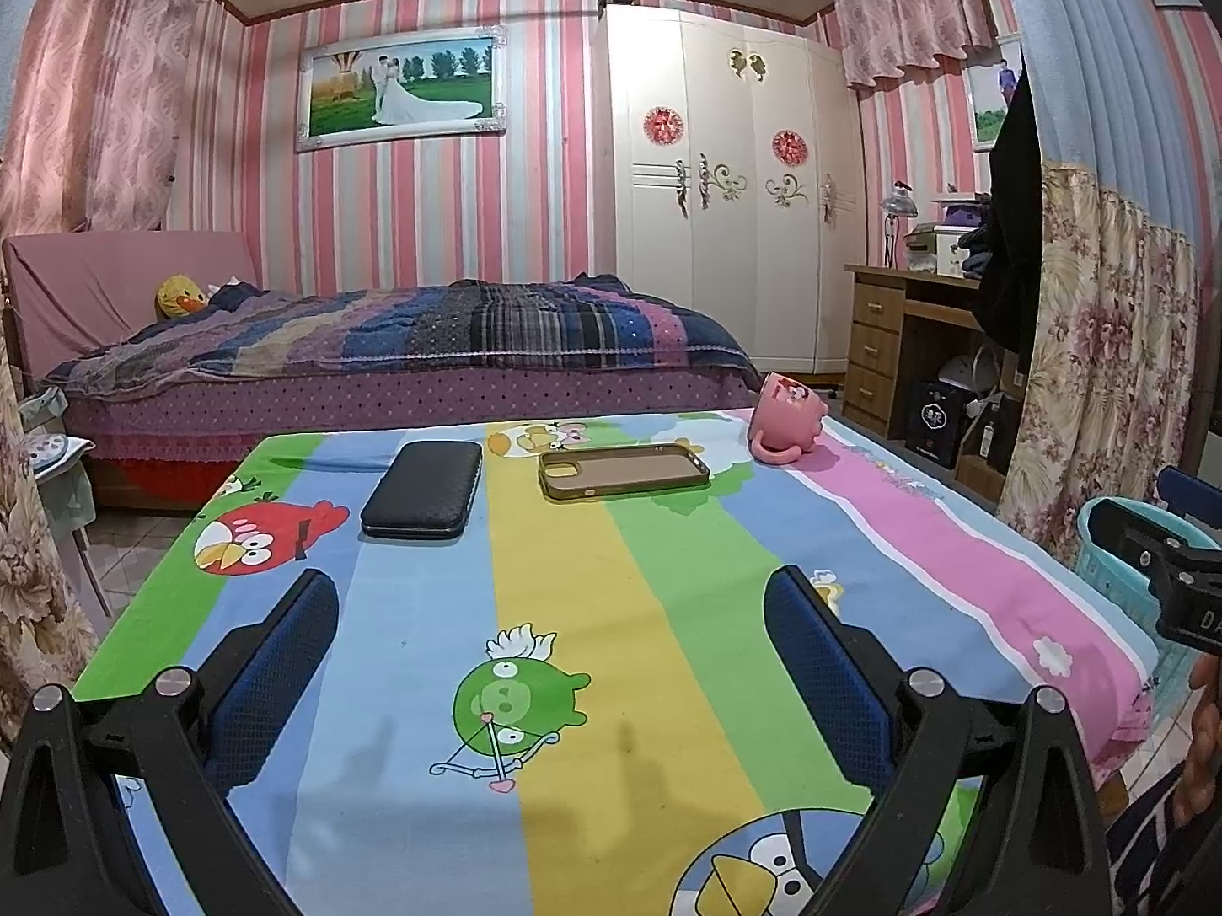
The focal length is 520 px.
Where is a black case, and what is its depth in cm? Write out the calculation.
Location: (423, 495)
Edges: (375, 490), (475, 490)
Span in the image = 475 - 375 = 100 px
True span ≈ 8.5 cm
Distance = focal length * true span / span in the image = 520 * 8.5 / 100 = 44.2 cm
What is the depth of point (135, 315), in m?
1.692
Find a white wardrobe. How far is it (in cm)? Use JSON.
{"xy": [727, 221], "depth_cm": 250.2}
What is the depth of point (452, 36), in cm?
256.1
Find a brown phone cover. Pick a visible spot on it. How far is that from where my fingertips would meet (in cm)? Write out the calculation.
Where the fingertips would meet: at (547, 564), depth ≈ 13.1 cm
Brown phone cover: at (606, 472), depth ≈ 47.4 cm
Forward = object depth - fingertip depth = 47.4 - 13.1 = 34.3 cm
Right of the fingertips ≈ 5.4 cm
Down from the fingertips ≈ 0.5 cm
Total distance = sqrt(forward^2 + right^2 + down^2) = sqrt(34.3^2 + 5.4^2 + 0.5^2) = 34.7 cm
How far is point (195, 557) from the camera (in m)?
0.329
